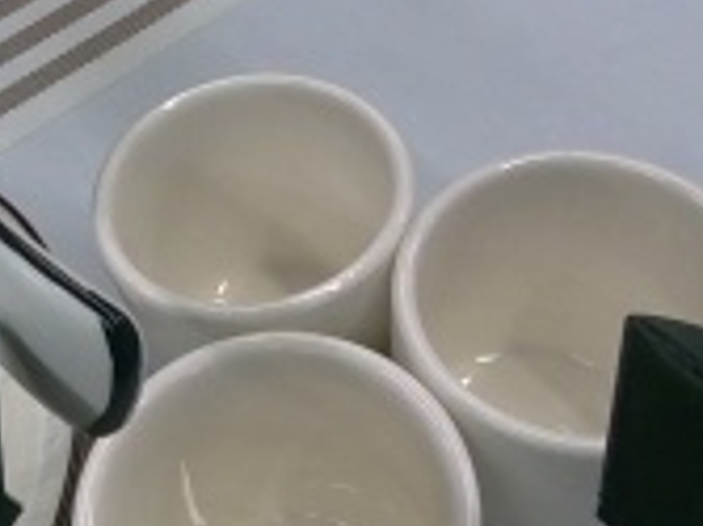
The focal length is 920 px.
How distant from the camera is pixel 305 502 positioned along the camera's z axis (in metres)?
0.20

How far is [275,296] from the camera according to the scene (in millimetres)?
238

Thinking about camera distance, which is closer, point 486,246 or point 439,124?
point 486,246

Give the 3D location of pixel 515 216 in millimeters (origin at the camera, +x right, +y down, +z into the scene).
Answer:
(31, -9, 186)

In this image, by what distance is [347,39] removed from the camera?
0.31 m

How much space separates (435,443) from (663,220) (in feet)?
0.21

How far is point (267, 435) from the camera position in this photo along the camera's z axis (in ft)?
0.57

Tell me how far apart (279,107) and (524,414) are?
8.9 cm

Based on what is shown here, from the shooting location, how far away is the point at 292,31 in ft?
1.01

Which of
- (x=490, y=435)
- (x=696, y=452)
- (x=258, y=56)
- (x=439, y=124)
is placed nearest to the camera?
(x=696, y=452)

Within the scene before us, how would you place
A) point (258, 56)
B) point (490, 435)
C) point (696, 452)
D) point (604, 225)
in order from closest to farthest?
1. point (696, 452)
2. point (490, 435)
3. point (604, 225)
4. point (258, 56)

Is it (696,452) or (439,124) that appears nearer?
(696,452)

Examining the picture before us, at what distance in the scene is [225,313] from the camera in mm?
161

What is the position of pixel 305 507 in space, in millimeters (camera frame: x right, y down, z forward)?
(-10, 53, 197)

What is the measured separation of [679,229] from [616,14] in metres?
0.15

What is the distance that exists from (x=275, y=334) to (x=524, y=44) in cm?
17.5

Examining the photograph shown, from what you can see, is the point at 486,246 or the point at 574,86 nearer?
the point at 486,246

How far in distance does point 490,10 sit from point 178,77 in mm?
103

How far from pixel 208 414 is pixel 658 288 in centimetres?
9.0

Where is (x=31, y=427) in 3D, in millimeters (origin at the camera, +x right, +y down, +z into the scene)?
(-74, 38, 202)

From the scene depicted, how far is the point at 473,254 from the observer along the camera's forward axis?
0.19 metres

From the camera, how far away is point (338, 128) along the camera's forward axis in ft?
0.64

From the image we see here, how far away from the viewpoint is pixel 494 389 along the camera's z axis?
21.9cm
